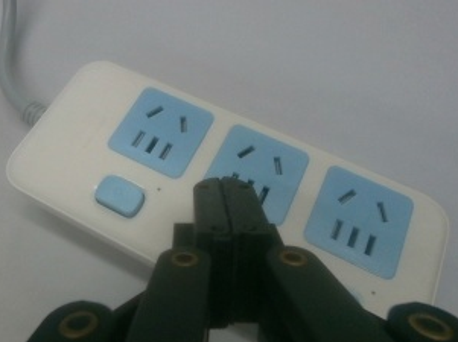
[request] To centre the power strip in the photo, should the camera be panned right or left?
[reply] left
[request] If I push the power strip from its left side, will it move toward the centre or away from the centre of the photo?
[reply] toward the centre
